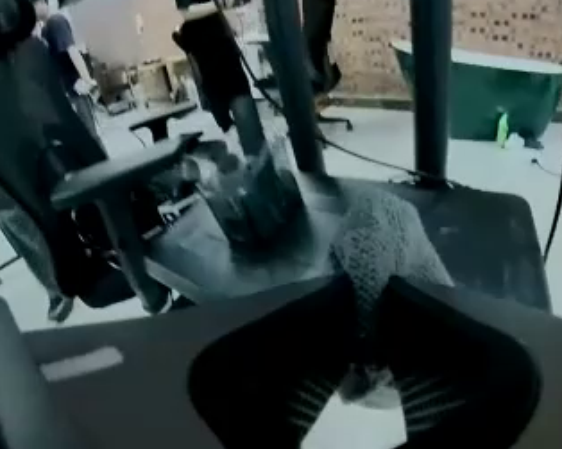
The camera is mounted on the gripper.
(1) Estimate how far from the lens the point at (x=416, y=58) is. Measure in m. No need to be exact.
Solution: about 0.24m
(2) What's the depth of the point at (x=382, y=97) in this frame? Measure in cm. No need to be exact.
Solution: about 231cm
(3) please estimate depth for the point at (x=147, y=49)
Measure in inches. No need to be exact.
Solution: about 179in
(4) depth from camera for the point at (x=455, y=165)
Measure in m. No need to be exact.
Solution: about 1.37m
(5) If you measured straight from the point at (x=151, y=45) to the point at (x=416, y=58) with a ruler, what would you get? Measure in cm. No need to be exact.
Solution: about 576cm
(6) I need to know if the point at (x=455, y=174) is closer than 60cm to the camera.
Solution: no
